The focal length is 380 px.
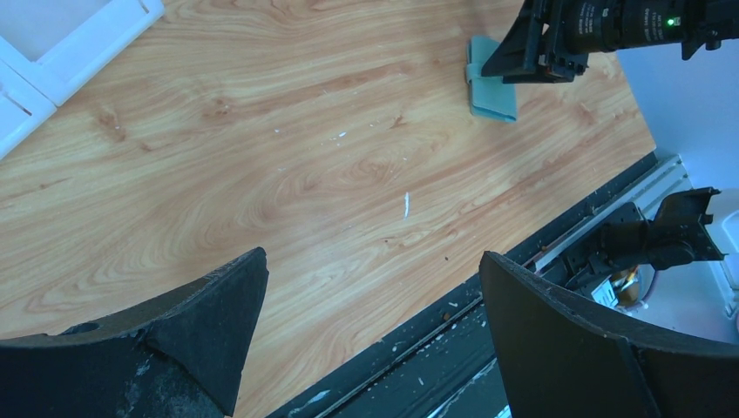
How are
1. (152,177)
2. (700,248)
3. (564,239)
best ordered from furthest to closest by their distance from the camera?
(564,239), (700,248), (152,177)

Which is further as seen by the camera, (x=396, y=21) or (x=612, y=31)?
(x=396, y=21)

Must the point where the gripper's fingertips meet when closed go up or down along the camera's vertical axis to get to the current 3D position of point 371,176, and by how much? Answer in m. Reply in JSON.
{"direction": "up", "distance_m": 0.057}

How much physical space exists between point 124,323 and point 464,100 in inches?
18.96

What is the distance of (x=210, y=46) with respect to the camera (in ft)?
1.183

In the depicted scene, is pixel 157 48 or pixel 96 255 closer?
pixel 96 255

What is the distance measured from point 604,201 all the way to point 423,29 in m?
0.398

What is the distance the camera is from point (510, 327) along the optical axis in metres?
0.116

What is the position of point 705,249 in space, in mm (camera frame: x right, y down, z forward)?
(386, 43, 436)

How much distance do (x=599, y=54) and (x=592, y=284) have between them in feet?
1.330

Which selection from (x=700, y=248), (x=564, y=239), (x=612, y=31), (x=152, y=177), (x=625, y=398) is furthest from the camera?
(x=564, y=239)

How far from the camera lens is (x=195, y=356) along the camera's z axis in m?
0.090

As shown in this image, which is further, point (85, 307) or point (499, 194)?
point (499, 194)

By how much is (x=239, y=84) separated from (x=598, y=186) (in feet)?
1.770

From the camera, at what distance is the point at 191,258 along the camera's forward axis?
0.324m

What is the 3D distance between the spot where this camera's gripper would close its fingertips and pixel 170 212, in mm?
247

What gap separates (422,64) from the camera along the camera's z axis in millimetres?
473

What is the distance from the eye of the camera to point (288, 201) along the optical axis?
1.212 feet

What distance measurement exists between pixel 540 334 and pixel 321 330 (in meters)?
0.295

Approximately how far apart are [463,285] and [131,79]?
397 millimetres

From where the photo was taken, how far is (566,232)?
1.816ft

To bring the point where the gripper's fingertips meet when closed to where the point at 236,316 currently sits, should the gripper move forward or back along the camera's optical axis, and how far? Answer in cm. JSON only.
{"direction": "back", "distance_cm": 3.3}

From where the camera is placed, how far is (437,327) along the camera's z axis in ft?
1.401

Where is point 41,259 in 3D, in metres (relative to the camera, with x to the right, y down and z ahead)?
(-0.251, 0.035, 0.279)

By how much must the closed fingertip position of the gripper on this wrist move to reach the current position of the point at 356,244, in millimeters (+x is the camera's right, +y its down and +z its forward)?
(-19, 15, 244)

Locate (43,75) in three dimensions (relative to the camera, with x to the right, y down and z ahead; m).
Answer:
(-0.235, -0.097, 0.263)

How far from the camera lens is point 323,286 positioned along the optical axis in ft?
1.218
